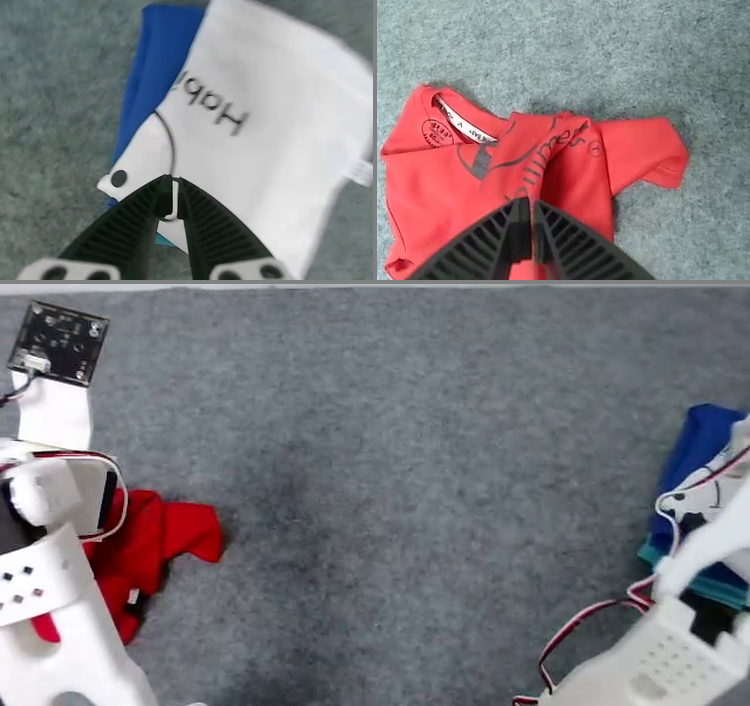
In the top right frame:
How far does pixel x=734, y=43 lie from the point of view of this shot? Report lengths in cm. 29.7 cm
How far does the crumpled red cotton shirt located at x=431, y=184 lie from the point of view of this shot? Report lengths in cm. 32.3 cm
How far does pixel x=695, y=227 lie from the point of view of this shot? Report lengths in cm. 28.7 cm
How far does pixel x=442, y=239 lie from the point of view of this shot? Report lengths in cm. 32.2 cm
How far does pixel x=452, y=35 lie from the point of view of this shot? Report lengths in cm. 35.7 cm
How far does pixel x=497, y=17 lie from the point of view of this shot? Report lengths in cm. 34.9 cm
